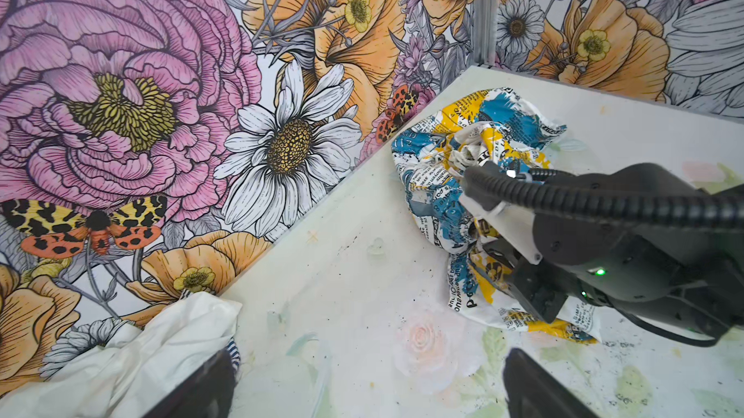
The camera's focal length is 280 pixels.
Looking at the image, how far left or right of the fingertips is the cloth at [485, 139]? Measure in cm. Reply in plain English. The lateral move that lines the hand up with the cloth at [485, 139] is 17.1 cm right.
